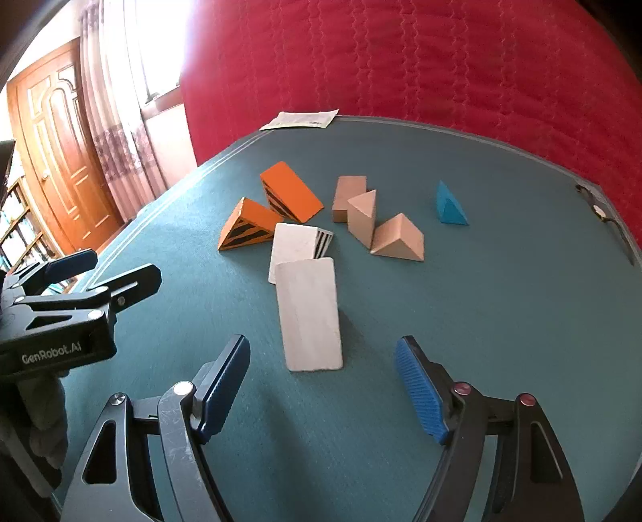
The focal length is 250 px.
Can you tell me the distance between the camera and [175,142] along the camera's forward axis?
124.5 cm

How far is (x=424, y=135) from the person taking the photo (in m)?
0.349

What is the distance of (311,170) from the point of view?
0.912ft

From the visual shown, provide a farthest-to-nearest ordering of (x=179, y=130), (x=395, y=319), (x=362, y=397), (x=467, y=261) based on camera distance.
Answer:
(x=179, y=130) > (x=467, y=261) > (x=395, y=319) > (x=362, y=397)

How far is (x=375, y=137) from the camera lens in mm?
346

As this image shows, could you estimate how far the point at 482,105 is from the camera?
32.1 centimetres

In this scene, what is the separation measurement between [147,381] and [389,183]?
0.906ft

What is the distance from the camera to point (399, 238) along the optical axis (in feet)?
0.515

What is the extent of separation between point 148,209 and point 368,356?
337 mm

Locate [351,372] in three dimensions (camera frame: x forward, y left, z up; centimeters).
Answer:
(12.1, -1.6, -5.3)

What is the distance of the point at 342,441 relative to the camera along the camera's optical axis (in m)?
0.096

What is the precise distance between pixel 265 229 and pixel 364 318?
10.3cm

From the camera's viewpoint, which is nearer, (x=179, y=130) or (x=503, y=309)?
(x=503, y=309)

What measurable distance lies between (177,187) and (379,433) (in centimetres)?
37.8

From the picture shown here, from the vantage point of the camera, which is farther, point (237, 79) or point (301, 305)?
point (237, 79)

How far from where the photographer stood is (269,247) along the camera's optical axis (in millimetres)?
192

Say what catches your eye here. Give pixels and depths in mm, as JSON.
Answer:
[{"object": "teal table", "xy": [501, 321], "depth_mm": 125}, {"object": "small blue wedge", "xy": [449, 204], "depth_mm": 178}]

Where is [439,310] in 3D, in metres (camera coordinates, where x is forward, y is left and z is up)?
(0.138, -0.073, -0.024)
